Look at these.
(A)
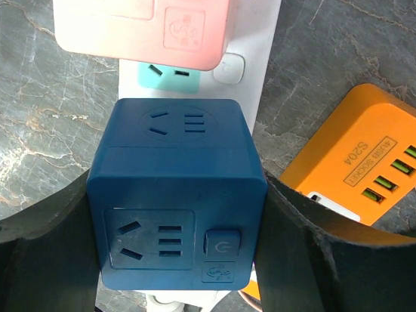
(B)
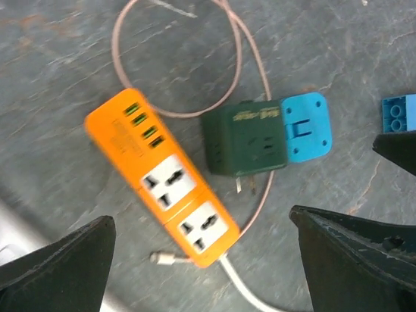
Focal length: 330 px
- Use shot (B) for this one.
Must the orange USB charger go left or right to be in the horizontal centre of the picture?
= right
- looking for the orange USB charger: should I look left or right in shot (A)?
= right
